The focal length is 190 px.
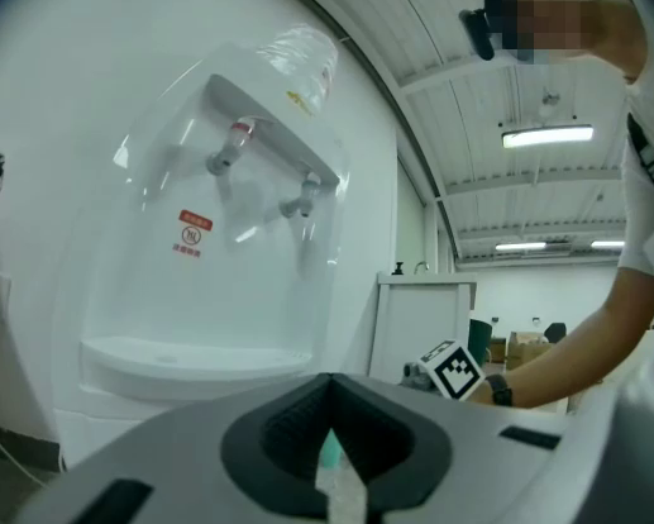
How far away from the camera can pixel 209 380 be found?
0.120 m

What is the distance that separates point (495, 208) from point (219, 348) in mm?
4208

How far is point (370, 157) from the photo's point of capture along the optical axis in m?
1.115

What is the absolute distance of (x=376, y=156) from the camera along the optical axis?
1194 millimetres

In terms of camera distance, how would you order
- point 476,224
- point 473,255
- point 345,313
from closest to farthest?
point 345,313
point 476,224
point 473,255

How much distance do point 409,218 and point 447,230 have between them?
1986 millimetres

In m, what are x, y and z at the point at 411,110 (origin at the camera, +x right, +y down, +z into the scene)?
(0.861, -1.602, 1.637)

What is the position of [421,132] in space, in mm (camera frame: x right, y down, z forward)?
(1055, -1498, 1836)

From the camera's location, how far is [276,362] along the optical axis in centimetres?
18.3

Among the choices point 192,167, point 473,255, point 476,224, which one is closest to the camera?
point 192,167

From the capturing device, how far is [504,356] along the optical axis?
2.256 m

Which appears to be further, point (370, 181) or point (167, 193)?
point (370, 181)

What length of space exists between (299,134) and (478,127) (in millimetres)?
2708

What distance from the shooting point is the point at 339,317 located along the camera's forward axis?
0.752 meters

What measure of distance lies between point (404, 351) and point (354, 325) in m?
0.284

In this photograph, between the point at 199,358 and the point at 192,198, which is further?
the point at 192,198

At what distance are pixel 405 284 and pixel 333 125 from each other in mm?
875

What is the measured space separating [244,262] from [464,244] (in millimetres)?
4946

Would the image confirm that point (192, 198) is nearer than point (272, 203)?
Yes

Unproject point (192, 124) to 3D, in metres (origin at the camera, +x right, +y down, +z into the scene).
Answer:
(-0.149, -0.156, 0.166)

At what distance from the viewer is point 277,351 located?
227 millimetres

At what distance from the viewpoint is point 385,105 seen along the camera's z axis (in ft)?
5.196

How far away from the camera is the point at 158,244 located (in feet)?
0.475
